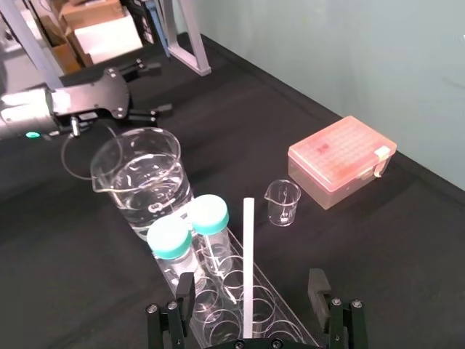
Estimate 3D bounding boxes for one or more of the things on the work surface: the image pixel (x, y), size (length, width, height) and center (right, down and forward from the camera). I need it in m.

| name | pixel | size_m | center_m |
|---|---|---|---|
| small glass beaker | [282, 196] | [0.042, 0.039, 0.049] | [0.062, 0.038, 0.358] |

